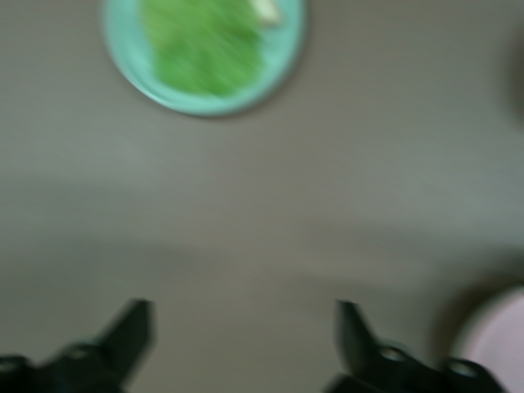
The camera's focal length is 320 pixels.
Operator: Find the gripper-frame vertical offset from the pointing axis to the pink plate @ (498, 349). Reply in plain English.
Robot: 9.6 cm down in the wrist view.
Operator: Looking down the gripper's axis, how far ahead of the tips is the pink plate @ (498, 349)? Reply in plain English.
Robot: The pink plate @ (498, 349) is 13.7 cm ahead.
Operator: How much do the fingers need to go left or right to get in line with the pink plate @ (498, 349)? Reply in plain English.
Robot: Around 24.0 cm to the right.
